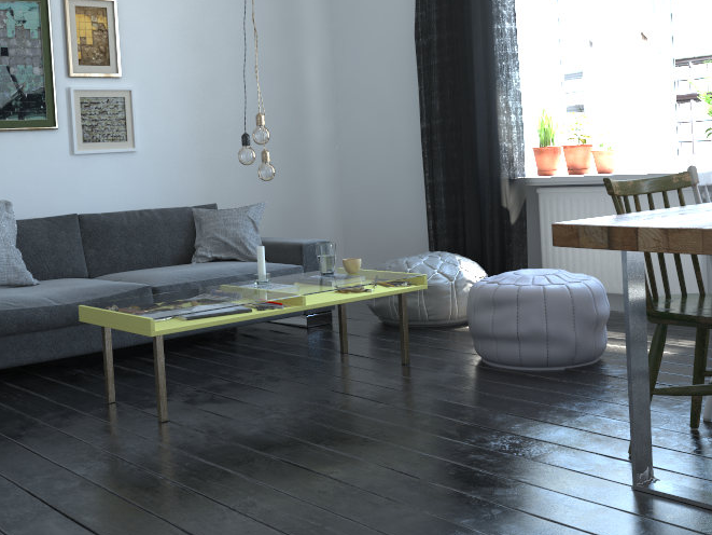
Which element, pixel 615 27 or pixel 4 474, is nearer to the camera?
pixel 4 474

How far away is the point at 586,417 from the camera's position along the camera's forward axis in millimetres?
3353

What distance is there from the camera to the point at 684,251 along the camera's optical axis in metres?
2.34

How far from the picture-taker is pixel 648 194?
3.05 m

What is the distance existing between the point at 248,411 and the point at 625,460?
1.39 meters

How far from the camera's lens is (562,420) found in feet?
11.0

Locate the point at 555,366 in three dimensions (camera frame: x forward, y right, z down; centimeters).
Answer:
(410, 83, 41)

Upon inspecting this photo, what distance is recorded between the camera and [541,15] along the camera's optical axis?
6.01 meters

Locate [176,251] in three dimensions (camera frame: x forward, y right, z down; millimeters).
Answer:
(5582, -1069, -92)

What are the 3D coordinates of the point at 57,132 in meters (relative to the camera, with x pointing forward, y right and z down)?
(5.52, -1.78, -0.81)

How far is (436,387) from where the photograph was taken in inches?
153

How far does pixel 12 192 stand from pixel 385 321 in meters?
2.27

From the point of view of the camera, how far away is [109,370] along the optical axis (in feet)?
12.5

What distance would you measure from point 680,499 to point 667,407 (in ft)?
3.09

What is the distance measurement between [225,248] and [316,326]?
71 centimetres

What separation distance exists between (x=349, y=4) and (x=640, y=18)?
208 centimetres

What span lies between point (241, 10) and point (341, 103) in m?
1.02

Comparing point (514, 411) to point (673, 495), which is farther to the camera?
point (514, 411)

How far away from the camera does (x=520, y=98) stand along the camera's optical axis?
5.55 metres

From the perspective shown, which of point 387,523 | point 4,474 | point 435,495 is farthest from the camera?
point 4,474

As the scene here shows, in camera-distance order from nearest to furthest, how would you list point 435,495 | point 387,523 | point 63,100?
point 387,523
point 435,495
point 63,100

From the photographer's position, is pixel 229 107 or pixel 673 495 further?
pixel 229 107

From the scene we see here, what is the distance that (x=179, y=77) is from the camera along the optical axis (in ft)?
19.8
